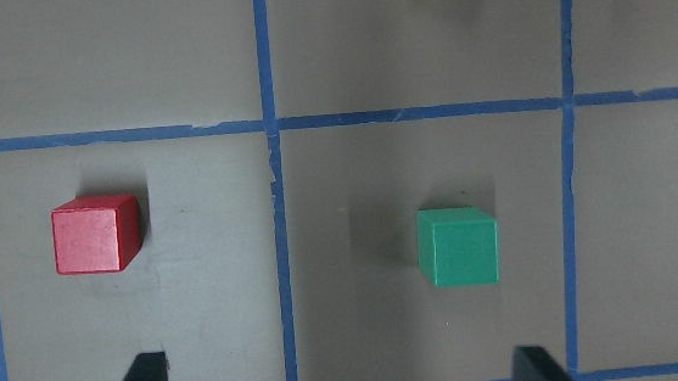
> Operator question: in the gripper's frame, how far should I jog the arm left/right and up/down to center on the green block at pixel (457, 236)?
10.6 cm to the right / 2.4 cm down
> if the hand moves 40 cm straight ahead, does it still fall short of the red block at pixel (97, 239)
nope
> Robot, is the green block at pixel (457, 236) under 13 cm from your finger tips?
nope
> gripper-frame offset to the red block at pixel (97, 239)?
14.6 cm to the left / 2.2 cm down / 22.7 cm forward
